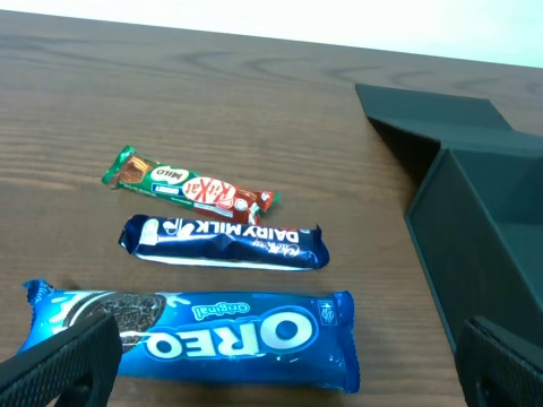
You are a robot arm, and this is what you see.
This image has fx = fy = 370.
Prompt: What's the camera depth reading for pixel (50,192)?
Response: approx. 11.7 inches

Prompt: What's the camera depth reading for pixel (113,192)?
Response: approx. 12.0 inches

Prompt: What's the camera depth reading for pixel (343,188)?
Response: approx. 13.5 inches

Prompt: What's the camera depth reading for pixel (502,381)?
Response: approx. 2.9 inches

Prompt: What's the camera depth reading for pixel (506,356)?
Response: approx. 2.8 inches

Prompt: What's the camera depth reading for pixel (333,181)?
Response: approx. 13.7 inches

